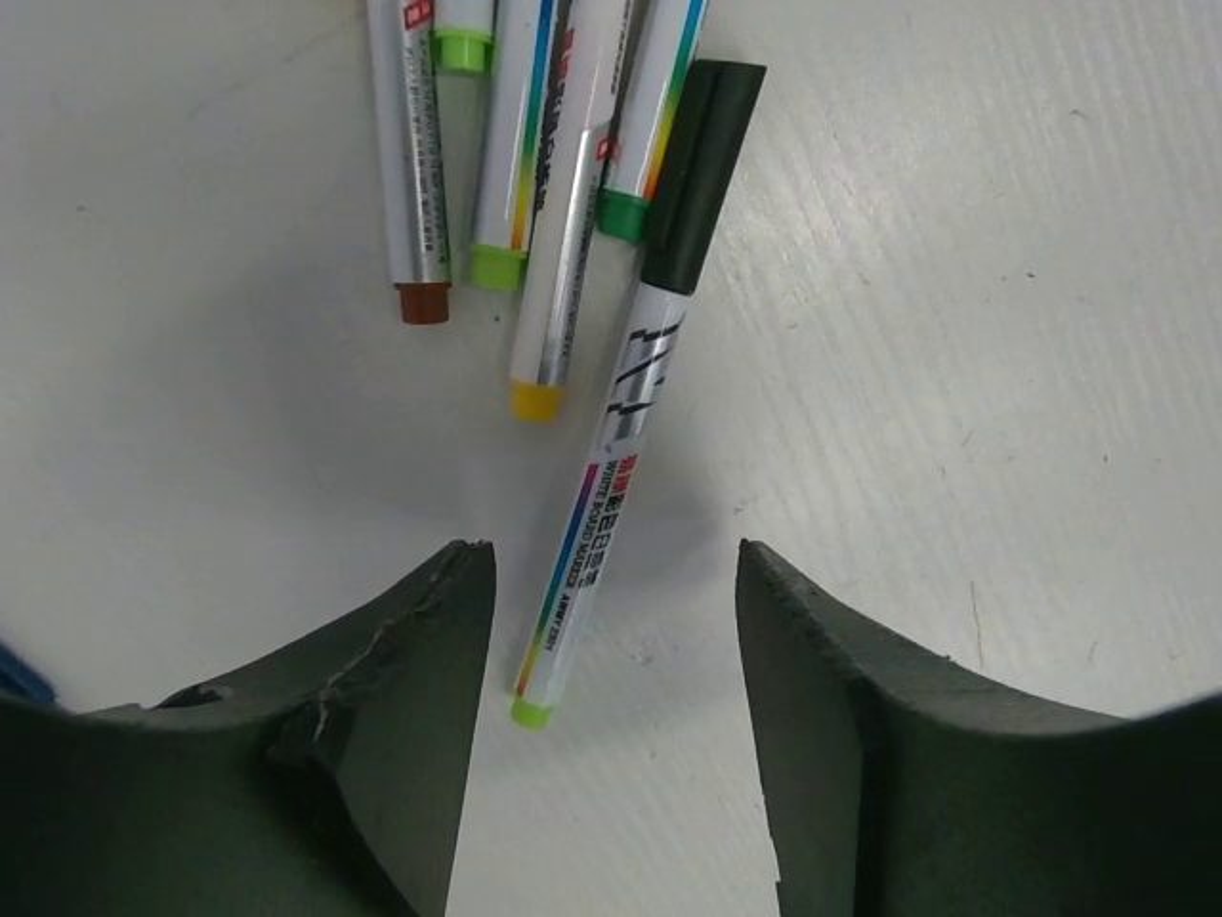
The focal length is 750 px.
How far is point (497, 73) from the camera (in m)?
0.13
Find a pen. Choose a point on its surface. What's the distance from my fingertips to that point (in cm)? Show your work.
Where the fingertips would meet: pixel (612, 557), depth ≈ 14.9 cm
Pen: pixel (722, 90), depth ≈ 12.5 cm
Forward = object depth − fingertip depth = 12.5 − 14.9 = -2.4 cm
Right of the fingertips ≈ 1.8 cm
Down from the fingertips ≈ -8.1 cm
Total distance = √(forward² + right² + down²) = √((-2.4)² + 1.8² + (-8.1)²) = 8.6 cm
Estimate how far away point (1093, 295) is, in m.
0.15
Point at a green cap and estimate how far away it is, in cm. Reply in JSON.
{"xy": [499, 268], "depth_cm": 13.5}
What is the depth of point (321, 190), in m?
0.14
